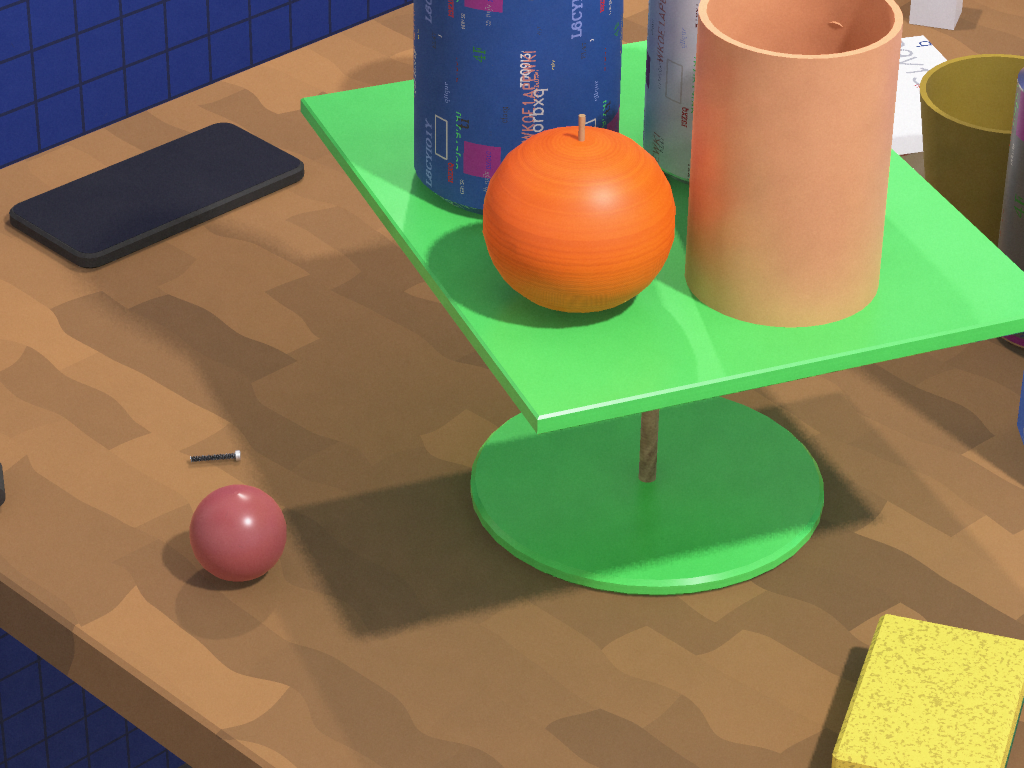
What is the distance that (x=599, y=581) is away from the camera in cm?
121.9

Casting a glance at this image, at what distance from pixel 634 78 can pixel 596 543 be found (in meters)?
0.21

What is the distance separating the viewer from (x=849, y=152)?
1086 millimetres

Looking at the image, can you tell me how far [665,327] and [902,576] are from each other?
0.18 m

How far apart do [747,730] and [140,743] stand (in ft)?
3.36

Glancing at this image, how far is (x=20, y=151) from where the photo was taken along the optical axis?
1801mm

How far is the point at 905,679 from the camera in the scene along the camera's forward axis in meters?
1.14

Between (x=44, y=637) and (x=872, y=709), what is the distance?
0.34 metres

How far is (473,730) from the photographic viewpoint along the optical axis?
114.6cm

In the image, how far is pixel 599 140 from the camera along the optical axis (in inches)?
43.42

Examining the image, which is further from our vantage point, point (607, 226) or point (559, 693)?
point (559, 693)

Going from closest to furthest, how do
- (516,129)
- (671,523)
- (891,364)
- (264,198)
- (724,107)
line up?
(724,107), (516,129), (671,523), (891,364), (264,198)

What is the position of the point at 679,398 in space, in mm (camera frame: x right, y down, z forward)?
(61, 5, 1086)

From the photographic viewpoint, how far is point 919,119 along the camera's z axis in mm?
1537

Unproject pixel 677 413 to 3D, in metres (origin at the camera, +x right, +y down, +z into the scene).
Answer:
(0.073, 0.013, 1.322)

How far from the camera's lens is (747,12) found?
1125 mm

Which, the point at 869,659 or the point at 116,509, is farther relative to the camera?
the point at 116,509
